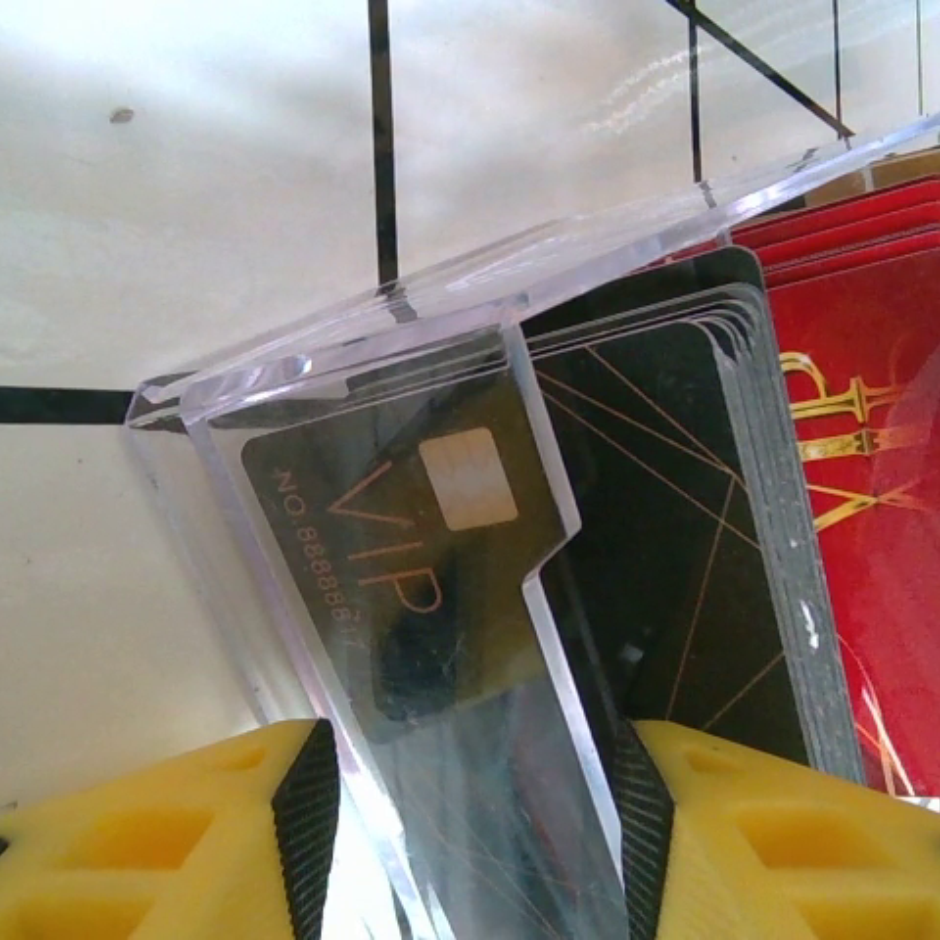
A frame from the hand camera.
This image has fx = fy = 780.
How far left/right, up/down and in/out from the fingertips is the red credit card seen at (878, 318)?
5.3 cm to the right / 4.6 cm up / 3.2 cm forward
